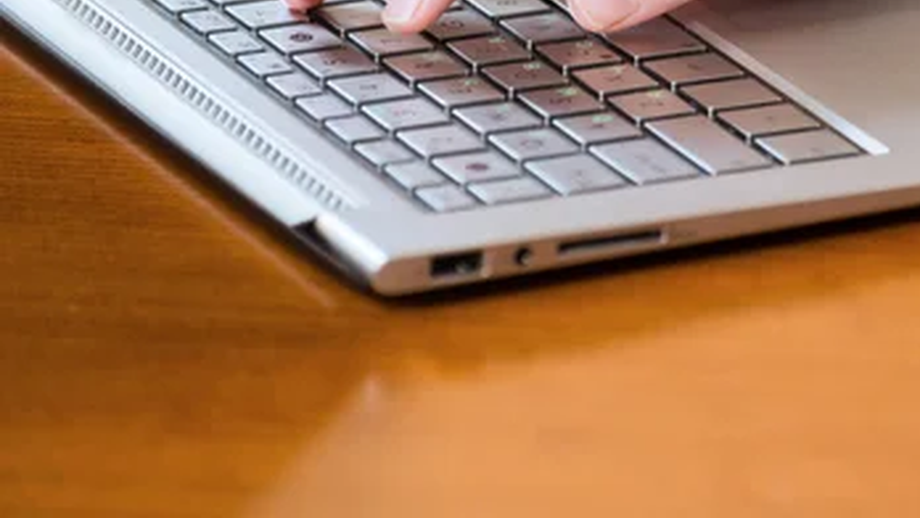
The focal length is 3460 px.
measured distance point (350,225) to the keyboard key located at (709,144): 7.5 cm
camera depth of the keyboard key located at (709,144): 64.2 cm
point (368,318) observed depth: 60.3 cm
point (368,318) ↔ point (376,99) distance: 5.7 cm
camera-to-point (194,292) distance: 61.0 cm
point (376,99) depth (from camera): 64.7 cm
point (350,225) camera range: 60.1 cm
